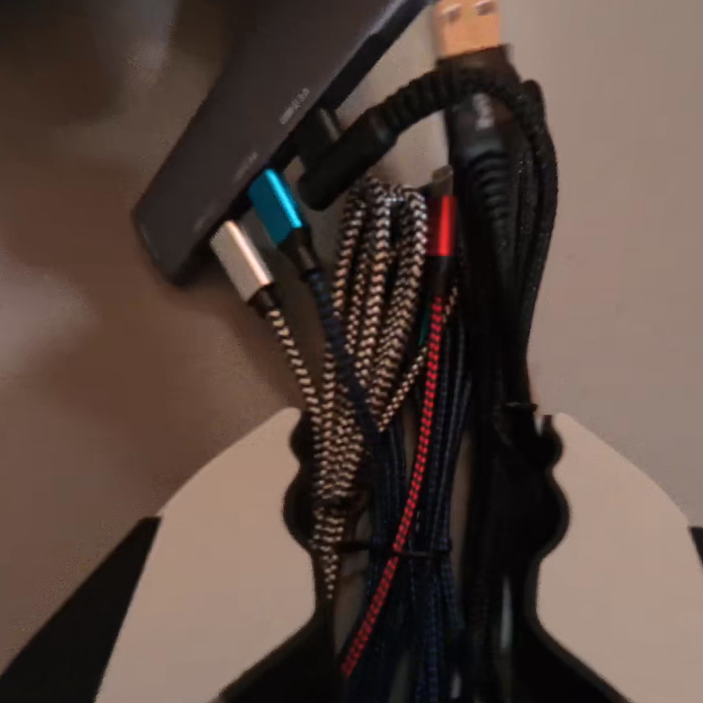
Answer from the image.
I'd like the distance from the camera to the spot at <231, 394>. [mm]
Depth: 153 millimeters.
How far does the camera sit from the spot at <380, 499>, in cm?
13.5 centimeters or so.
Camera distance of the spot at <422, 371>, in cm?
13.9 centimeters or so.
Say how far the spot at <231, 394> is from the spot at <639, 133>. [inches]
I'd say 5.5 inches.
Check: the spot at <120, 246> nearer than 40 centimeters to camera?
yes
